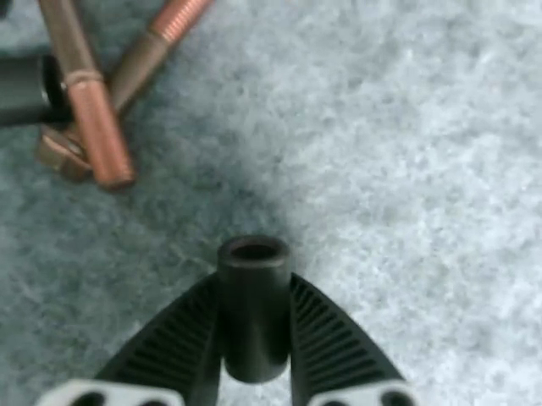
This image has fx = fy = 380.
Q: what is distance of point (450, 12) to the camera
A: 12.3 cm
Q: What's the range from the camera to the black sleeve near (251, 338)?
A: 10.0 cm
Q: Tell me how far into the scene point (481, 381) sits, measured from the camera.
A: 12.6 cm
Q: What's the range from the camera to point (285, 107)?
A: 11.7 cm
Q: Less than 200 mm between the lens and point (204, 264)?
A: yes
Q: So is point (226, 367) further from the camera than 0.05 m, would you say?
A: yes
